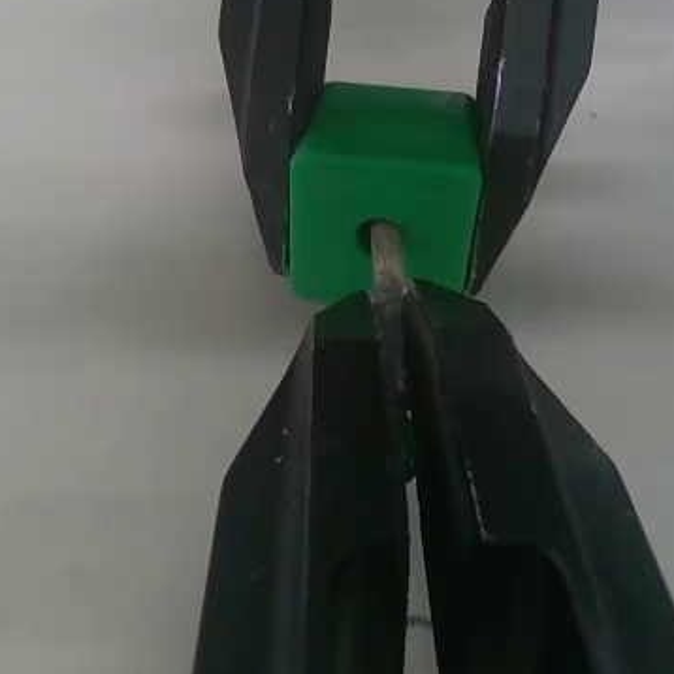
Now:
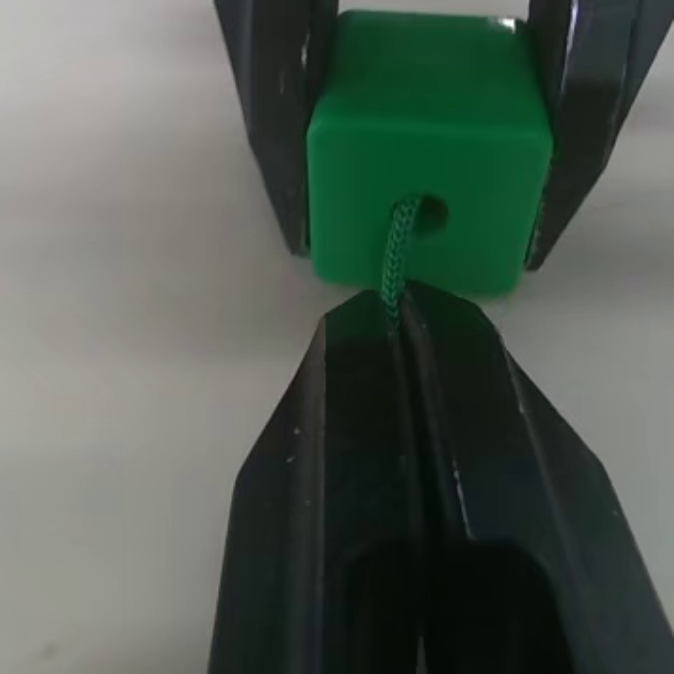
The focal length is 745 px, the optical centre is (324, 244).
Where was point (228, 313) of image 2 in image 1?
[227, 326]
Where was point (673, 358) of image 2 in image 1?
[602, 381]
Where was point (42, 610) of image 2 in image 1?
[52, 550]
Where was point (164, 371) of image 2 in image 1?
[169, 370]
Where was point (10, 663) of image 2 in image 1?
[22, 590]
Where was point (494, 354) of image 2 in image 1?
on the gripper
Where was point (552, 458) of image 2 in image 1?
on the gripper
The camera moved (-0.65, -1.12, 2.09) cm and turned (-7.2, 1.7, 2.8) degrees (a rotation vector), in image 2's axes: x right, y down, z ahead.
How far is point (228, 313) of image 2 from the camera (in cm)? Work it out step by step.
Match in image 1: (227, 326)
Lens distortion: small
Without the rotation = (227, 326) rotated by (7.2, -1.7, -2.8) degrees = (207, 237)
Disparity in y = 237 - 313 = -76 px
Pixels from centre = 237 - 244 = -7 px
Depth = (focal length * move down - pixels from centre * move ahead) / disparity = (745 * (-1.12) - (-7) * 2.09) / (-76) = (-834.4 - (-14.63)) / (-76) = -819.77 / (-76) = 10.8 cm
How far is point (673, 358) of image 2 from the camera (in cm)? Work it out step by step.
Match in image 1: (602, 381)
Lens distortion: small
Without the rotation = (602, 381) rotated by (7.2, -1.7, -2.8) degrees = (577, 272)
Disparity in x = 577 - 673 = -96 px
Pixels from centre = 577 - 324 = 253 px
Depth = (focal length * move right - pixels from centre * move ahead) / disparity = (745 * (-0.65) - 253 * 2.09) / (-96) = (-484.25 - 528.77) / (-96) = -1013.02 / (-96) = 10.6 cm
